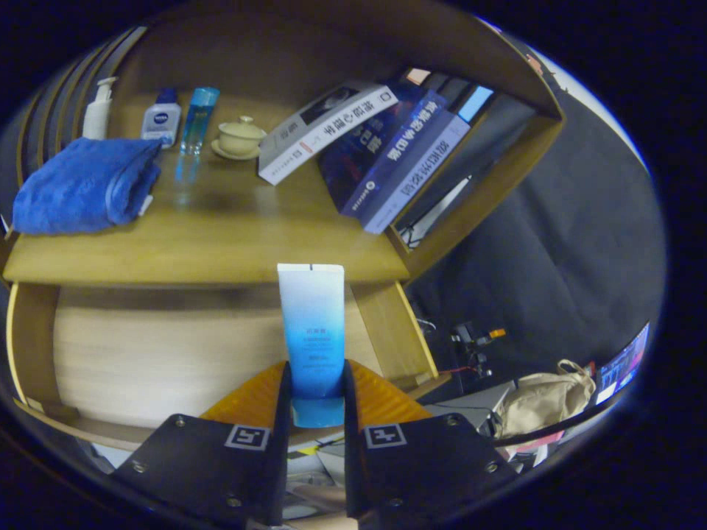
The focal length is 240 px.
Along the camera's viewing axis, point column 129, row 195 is 13.7 centimetres out.
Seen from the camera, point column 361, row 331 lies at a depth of 38.4 centimetres.
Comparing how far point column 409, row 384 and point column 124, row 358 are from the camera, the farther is point column 409, row 384.
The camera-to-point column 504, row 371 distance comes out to 82.8 centimetres.
